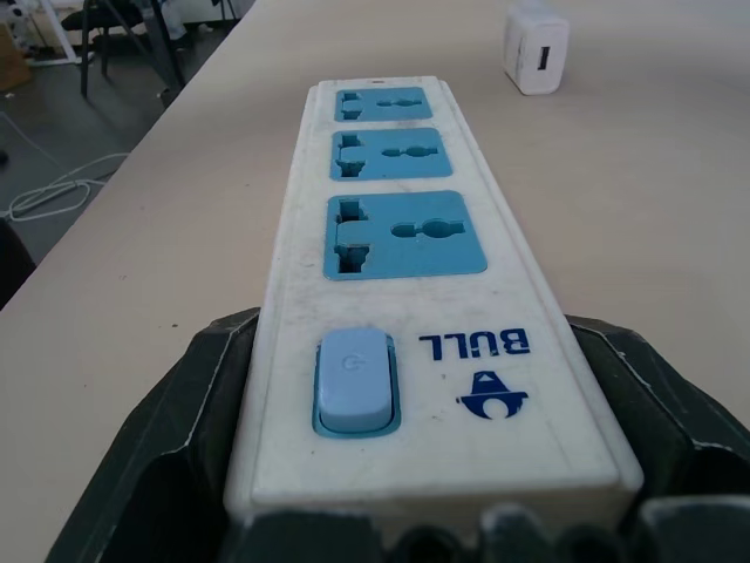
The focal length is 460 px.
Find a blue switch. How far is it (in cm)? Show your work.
Pixel: (355, 392)
Edges: (354, 329), (354, 433)
Size in pixels = 433 - 329 = 104 px
Actual size ≈ 1.6 cm
Depth = focal length × actual size / size in pixels = 460 × 1.6 / 104 = 7.1 cm
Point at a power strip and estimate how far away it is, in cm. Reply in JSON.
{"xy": [423, 389], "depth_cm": 7.1}
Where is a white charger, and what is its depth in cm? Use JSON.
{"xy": [534, 52], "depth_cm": 25.1}
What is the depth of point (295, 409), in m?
0.07
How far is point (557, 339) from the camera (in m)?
0.08
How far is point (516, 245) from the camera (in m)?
0.10
